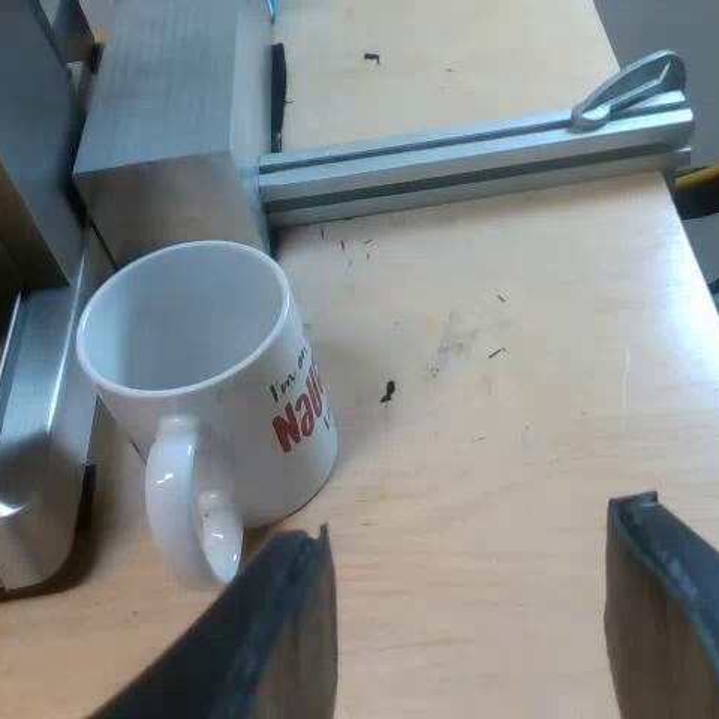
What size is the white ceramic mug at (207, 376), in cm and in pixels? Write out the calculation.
Physical size ≈ 12.1 cm
Edges: (154, 254), (270, 522)
Size in the image = sqrt((270 - 154)^2 + (522 - 254)^2) = 292 px
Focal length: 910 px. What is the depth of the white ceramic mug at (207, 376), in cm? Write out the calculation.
Distance from the camera = focal length * physical size / size in the image = 910 * 12.1 / 292 = 37.7 cm
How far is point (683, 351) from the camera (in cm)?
43.2
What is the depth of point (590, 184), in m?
0.517
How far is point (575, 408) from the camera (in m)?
0.417
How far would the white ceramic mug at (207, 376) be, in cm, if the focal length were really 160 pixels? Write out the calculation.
Distance from the camera = focal length * physical size / size in the image = 160 * 12.1 / 292 = 6.6 cm
